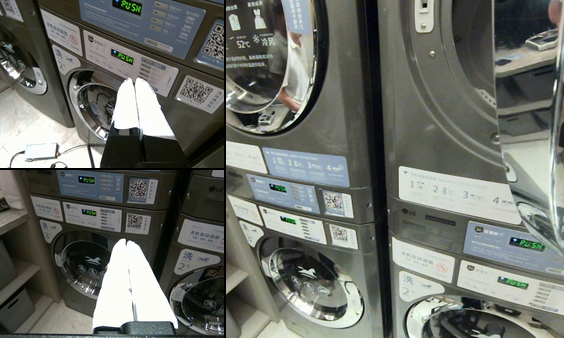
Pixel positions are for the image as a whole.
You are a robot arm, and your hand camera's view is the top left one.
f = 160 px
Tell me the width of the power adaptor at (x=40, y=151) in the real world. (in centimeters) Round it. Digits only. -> 11
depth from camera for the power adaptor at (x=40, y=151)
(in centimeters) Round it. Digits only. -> 113
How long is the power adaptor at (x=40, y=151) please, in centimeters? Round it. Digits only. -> 23
